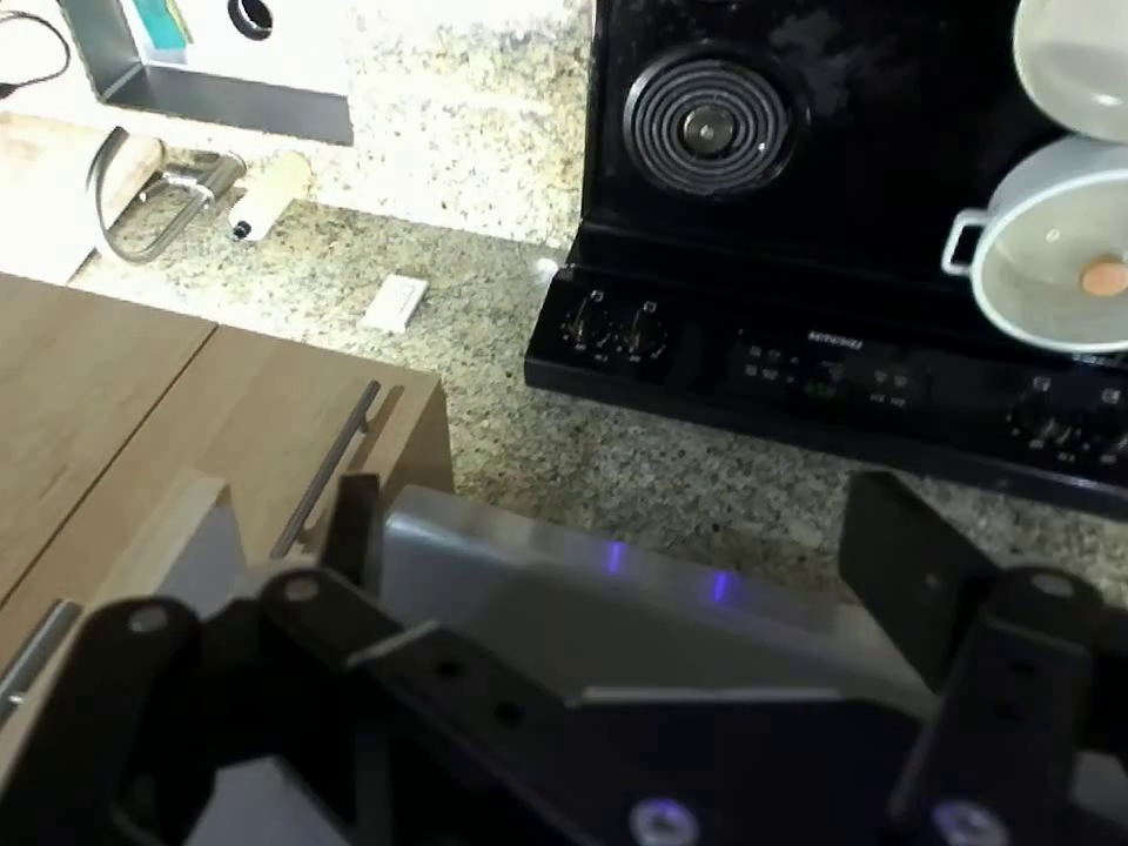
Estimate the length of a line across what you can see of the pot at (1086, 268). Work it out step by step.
Real size ≈ 24.4 cm
Edge pixels: (1072, 136), (1072, 351)
Size in the image = 351 − 136 = 215 px
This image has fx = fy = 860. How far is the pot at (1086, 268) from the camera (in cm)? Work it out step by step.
Depth = focal length × real size ÷ size in the image = 860 × 24.4 ÷ 215 = 97.6 cm
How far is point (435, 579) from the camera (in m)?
0.571
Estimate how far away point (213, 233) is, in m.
1.452
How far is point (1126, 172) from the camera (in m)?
0.876
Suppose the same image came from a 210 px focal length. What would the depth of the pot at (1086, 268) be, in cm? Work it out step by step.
Depth = focal length × real size ÷ size in the image = 210 × 24.4 ÷ 215 = 23.8 cm
